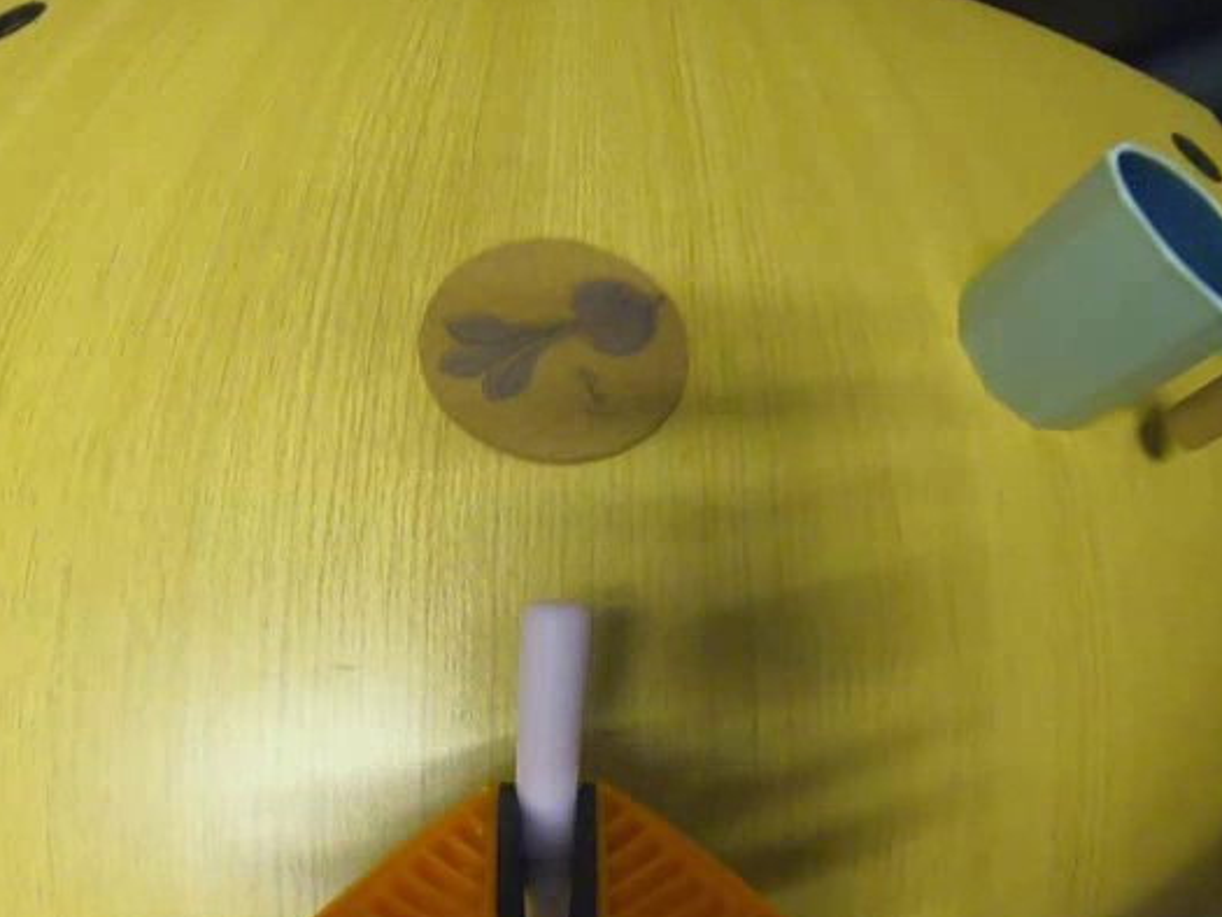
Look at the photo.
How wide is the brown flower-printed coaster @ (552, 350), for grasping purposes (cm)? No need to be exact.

8 centimetres

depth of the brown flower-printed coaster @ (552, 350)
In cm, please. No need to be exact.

20 centimetres

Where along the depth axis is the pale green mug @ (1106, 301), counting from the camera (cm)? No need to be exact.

16 centimetres

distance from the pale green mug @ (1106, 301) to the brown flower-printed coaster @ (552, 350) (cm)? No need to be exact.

16 centimetres

